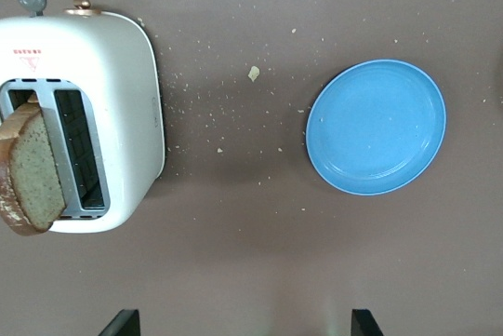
Prompt: Should someone behind the camera, looking the same way, grab the plate at (377, 121) with their right or left hand to avoid reaching across their body?
Response: right

Prompt: If the toaster is the target, which direction of camera turn would correct the aim, right or left?
Response: left

Prompt: In a vertically flipped version of this photo, is the toaster on the left or right?
Response: left

